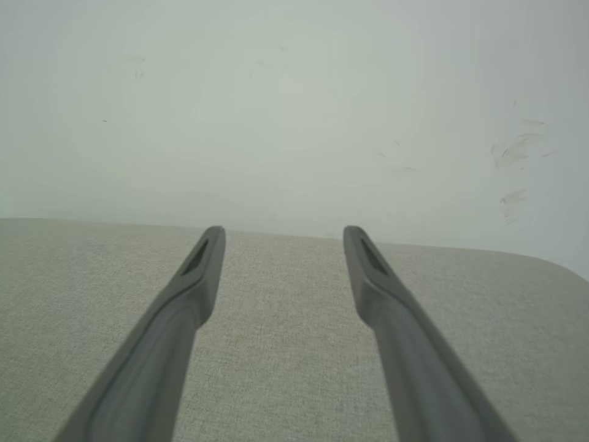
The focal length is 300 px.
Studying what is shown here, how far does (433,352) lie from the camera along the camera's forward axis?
0.063 meters

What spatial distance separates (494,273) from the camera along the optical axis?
1.315 feet

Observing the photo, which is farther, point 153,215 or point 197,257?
point 153,215

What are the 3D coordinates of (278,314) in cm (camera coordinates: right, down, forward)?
(-1.6, 9.6, 31.1)

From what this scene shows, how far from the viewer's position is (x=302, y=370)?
253 millimetres

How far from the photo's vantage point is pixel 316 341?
11.02 inches

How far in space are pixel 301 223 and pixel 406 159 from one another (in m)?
0.259

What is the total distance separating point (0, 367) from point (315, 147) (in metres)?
0.558

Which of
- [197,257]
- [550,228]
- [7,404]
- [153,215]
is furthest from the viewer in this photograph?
[153,215]

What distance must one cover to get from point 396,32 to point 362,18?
0.064 m

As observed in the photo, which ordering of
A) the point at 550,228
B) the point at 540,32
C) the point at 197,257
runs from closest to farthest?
the point at 197,257
the point at 540,32
the point at 550,228

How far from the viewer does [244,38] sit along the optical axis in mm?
553

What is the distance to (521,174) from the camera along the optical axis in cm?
58.7

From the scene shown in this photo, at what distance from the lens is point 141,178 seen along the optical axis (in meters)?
0.701

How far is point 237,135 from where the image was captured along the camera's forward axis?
0.629m

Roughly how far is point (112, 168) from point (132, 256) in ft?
1.317

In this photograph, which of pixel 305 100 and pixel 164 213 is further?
pixel 164 213

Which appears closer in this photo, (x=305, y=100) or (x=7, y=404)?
(x=7, y=404)

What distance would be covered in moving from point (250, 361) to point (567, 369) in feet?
0.917

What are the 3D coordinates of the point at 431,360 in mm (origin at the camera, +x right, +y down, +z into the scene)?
(28, 28, 62)

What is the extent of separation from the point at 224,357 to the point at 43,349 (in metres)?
0.172

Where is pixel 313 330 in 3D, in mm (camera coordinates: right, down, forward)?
(19, 106, 291)

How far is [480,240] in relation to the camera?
0.653 m
